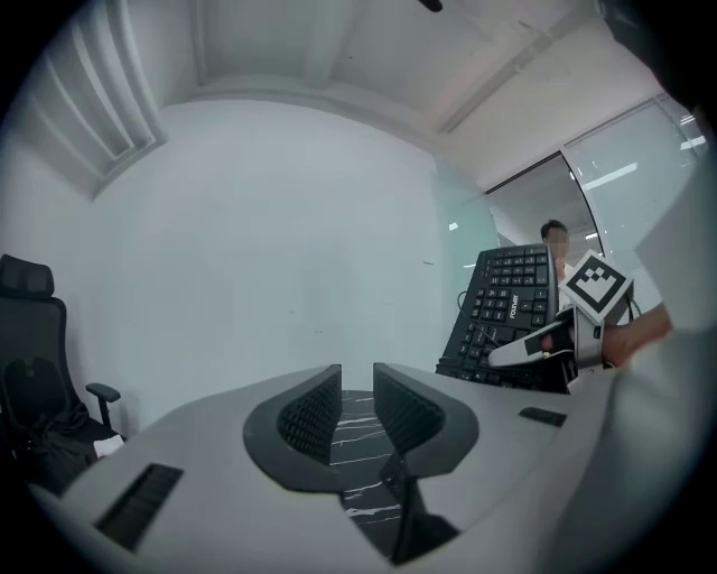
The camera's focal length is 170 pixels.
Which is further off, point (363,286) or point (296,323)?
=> point (363,286)
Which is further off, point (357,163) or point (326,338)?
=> point (357,163)
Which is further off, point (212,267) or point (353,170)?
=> point (353,170)
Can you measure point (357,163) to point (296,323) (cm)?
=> 101.2 cm
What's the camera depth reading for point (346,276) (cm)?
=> 81.1 cm
